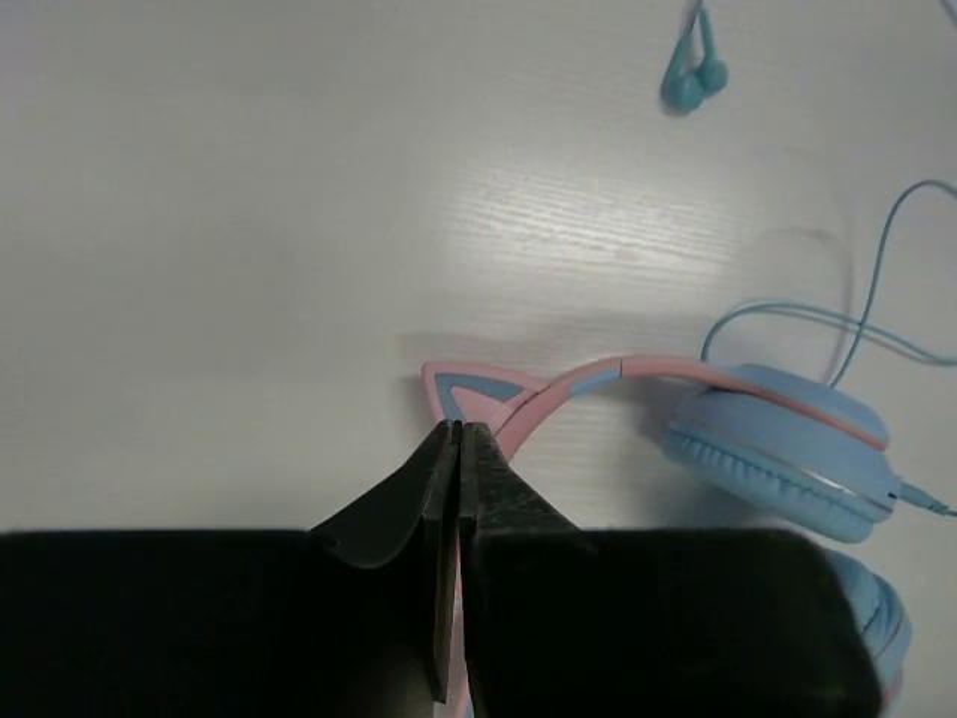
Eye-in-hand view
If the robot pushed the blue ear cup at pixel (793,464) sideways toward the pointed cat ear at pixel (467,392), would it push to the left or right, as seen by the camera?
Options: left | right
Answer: left
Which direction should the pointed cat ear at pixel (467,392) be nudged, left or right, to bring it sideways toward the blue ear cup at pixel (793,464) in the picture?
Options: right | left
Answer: right
